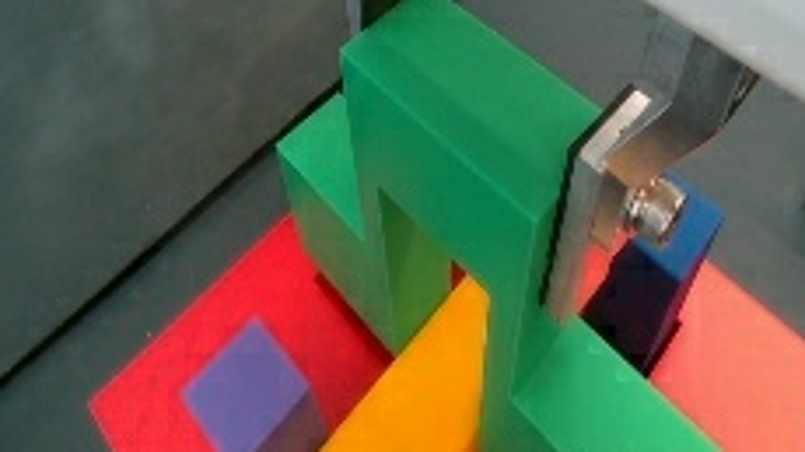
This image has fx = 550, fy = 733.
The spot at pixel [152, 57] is 5.7 centimetres above the table.
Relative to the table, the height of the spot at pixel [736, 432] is 5.3 centimetres.
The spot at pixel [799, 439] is 5.3 centimetres above the table.
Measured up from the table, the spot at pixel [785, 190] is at 0.0 centimetres.
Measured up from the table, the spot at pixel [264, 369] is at 10.8 centimetres.
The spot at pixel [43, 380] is 0.0 centimetres above the table.
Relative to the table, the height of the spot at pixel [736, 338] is 5.3 centimetres.
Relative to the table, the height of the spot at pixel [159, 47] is 5.9 centimetres.
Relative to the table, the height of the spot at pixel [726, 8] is 22.2 centimetres.
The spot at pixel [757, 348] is 5.3 centimetres above the table.
